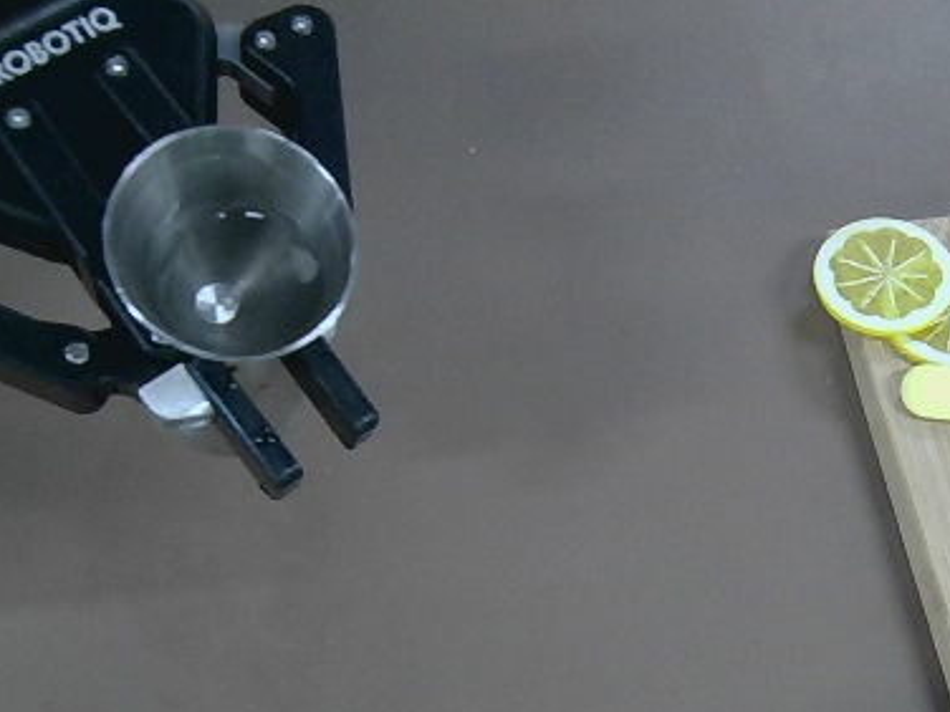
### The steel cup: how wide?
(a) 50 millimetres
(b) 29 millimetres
(a)

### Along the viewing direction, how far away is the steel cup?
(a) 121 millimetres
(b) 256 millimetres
(b)

